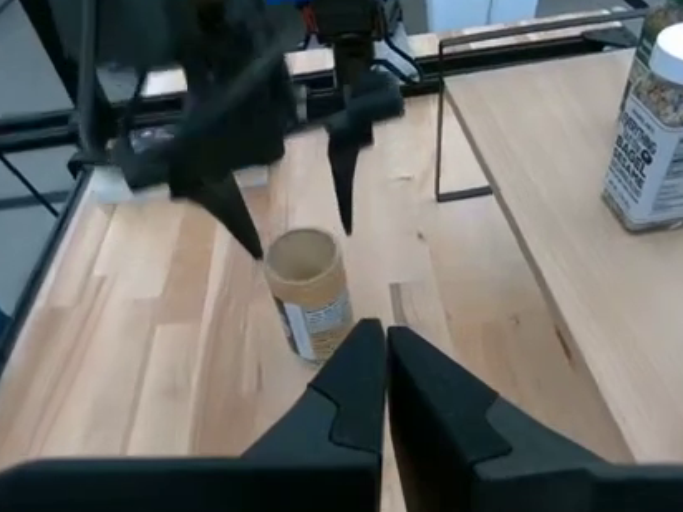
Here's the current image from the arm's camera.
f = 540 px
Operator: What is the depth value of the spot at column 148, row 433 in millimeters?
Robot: 429 mm
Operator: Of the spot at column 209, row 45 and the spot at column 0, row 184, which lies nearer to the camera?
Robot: The spot at column 209, row 45
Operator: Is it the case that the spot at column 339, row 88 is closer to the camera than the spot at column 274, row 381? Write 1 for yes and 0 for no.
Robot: 0
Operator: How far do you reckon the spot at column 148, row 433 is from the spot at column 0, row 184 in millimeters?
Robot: 2017 mm
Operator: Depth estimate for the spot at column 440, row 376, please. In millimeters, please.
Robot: 80 mm
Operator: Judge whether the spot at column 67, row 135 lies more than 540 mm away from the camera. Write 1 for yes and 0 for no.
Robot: 1
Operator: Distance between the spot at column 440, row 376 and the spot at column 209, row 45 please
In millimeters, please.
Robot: 262 mm
